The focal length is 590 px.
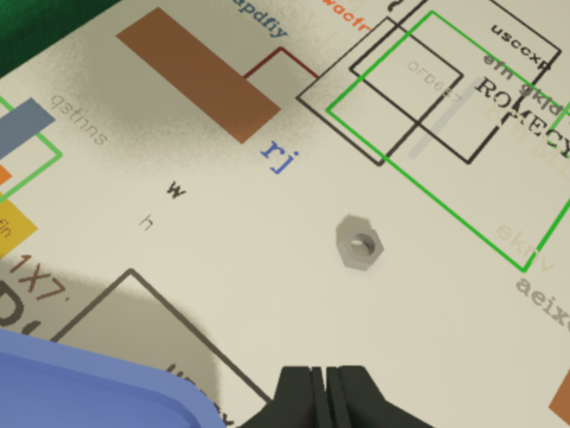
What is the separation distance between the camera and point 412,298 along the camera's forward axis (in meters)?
0.30

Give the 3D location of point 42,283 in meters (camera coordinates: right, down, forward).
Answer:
(-0.110, 0.032, 0.267)

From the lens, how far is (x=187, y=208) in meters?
0.29

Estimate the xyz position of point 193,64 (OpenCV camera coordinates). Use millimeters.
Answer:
(-52, -85, 331)

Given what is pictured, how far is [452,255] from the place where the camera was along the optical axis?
313mm

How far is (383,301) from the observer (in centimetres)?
29.5

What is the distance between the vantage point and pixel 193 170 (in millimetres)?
304

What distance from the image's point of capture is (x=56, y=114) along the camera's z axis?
30.2 centimetres

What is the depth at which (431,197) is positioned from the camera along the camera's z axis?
32.5 centimetres

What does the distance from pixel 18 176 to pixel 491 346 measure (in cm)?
24.7

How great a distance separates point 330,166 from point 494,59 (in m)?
0.14

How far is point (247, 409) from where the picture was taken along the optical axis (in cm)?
26.2

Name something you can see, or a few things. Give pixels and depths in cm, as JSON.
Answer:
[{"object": "nut", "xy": [367, 240], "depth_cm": 30.0}]

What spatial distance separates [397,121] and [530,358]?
0.474ft
